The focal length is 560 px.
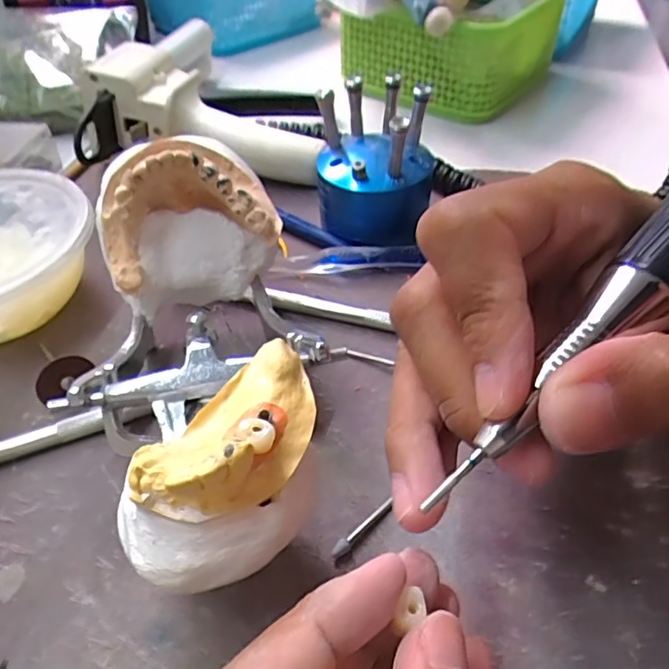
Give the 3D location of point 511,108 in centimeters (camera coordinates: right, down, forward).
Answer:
(13.0, -16.7, 41.5)

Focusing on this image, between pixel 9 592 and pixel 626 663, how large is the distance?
0.187 m

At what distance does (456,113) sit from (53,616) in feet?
1.209

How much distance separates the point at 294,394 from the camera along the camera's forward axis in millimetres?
154

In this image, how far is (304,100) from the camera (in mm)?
395

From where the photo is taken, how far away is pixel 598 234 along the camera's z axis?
0.137 meters

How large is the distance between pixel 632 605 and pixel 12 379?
0.245m

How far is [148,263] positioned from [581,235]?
0.162 meters

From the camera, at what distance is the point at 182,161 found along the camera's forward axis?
21.0 centimetres

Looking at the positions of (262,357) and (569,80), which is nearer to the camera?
(262,357)

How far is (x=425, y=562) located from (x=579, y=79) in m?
0.453

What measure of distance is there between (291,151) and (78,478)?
20.7 centimetres

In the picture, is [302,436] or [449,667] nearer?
[449,667]

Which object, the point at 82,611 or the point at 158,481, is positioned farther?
the point at 82,611

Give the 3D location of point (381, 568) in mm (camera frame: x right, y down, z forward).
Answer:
(10, 49, 118)

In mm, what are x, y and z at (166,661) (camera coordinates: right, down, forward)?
(-49, 95, 163)

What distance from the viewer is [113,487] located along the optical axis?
0.203 metres

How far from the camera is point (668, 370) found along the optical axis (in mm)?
109

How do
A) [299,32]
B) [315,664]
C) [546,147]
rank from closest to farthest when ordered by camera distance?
[315,664] → [546,147] → [299,32]

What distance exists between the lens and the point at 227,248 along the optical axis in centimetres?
23.2

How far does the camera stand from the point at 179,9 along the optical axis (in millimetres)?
507

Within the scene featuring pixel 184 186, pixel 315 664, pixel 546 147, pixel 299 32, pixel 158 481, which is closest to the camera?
pixel 315 664

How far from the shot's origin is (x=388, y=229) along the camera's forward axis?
11.27 inches
